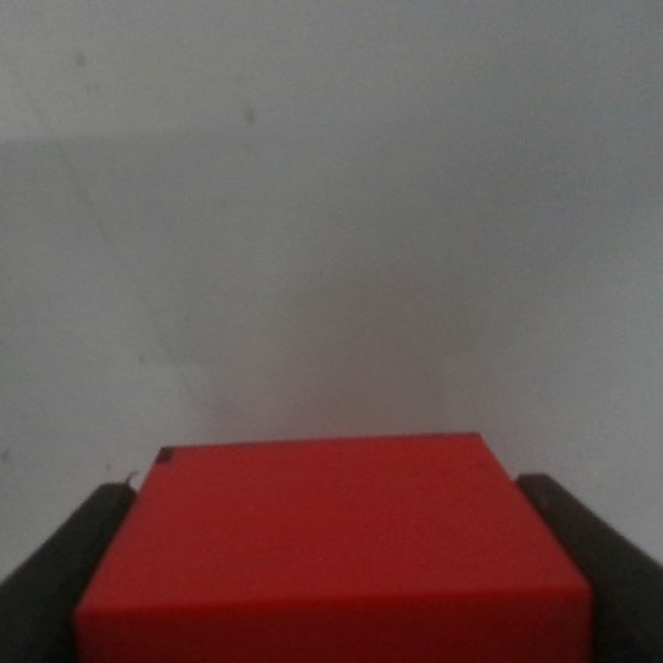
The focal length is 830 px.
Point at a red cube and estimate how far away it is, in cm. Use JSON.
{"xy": [323, 551], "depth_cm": 10.8}
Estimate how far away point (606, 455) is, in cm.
14.9
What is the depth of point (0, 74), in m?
0.14
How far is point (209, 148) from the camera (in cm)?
14.2
